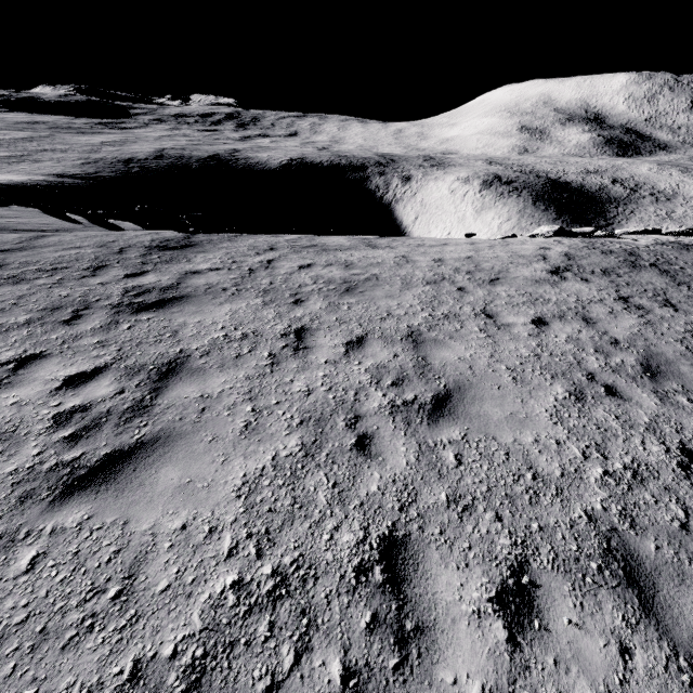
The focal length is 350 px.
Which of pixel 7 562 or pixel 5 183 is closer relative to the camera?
pixel 7 562

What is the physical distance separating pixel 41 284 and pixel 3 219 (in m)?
8.75

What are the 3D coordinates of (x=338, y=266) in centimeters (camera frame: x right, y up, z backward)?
(-22, 219, -955)

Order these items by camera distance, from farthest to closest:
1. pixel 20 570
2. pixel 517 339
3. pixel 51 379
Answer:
1. pixel 517 339
2. pixel 51 379
3. pixel 20 570

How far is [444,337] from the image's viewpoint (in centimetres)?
654

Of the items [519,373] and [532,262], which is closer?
[519,373]

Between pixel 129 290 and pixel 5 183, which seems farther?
pixel 5 183

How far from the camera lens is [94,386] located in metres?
4.80

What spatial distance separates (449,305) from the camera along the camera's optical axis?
7.79 metres

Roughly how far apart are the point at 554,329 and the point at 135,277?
9.31 meters

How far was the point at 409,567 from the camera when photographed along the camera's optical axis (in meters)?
3.02

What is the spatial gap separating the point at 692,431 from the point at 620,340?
101 inches

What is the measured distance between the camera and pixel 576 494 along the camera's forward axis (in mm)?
3758

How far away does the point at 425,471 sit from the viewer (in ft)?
12.8

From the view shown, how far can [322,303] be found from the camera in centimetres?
748

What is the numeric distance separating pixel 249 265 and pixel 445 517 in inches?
306

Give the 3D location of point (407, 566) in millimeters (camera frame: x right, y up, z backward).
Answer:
(535, -1926, -3029)

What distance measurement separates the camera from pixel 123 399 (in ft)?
15.1

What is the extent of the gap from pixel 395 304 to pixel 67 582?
6544mm

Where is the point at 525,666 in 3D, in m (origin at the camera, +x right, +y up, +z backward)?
(1.29, -2.31, -2.50)

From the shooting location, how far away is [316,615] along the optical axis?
269 centimetres

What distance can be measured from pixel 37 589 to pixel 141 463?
1235mm

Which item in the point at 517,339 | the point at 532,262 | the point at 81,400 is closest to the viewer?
the point at 81,400
